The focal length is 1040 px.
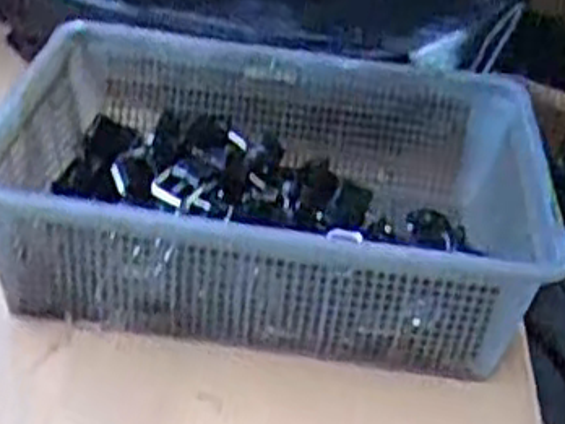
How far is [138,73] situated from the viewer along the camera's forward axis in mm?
685

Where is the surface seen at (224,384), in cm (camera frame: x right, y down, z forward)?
(-2.9, 8.7, 52.9)

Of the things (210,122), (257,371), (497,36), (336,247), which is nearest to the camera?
(336,247)

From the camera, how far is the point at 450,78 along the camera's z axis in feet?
2.17

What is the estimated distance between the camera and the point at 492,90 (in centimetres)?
67.0

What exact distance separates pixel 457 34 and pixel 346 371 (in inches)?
15.02

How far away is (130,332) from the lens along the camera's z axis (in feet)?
1.81

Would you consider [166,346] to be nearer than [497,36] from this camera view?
Yes

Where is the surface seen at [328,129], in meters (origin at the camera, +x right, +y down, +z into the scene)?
(0.031, -0.056, 0.703)

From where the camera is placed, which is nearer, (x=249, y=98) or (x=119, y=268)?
(x=119, y=268)

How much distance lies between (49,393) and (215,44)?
27.7 cm

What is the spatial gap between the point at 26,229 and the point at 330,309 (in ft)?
0.52

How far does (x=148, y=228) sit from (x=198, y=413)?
0.09m

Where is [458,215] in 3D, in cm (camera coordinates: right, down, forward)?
(12.4, 0.2, 73.9)

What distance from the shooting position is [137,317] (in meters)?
0.55

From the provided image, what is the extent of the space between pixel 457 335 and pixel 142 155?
0.24 meters

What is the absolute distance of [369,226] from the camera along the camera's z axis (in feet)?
2.11

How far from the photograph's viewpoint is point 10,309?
0.56 meters

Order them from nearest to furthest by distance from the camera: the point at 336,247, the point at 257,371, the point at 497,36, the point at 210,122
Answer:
the point at 336,247 < the point at 257,371 < the point at 210,122 < the point at 497,36

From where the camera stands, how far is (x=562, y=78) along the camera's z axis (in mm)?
2863

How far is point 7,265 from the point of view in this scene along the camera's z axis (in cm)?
53.8

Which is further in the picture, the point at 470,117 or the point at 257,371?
the point at 470,117

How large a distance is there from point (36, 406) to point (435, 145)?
33.9cm
